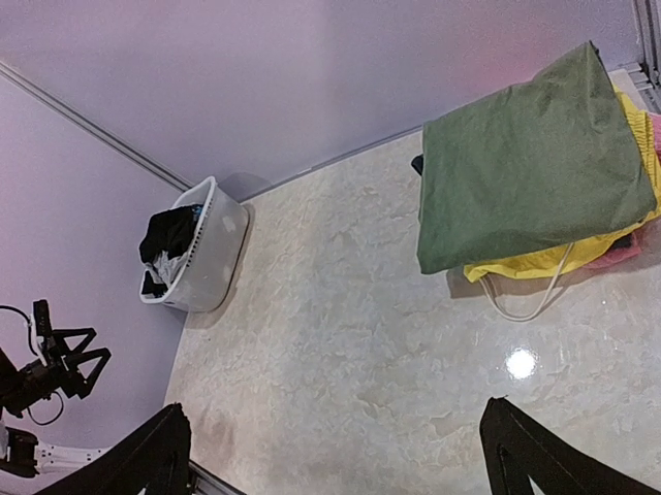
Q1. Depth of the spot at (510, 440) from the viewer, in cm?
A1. 7.5 cm

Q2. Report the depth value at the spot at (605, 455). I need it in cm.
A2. 23.6 cm

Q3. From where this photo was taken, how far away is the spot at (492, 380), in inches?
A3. 14.3 in

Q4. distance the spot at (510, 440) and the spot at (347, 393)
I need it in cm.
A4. 44.4 cm

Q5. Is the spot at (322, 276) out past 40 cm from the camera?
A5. yes

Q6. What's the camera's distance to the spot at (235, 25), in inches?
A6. 20.5 in

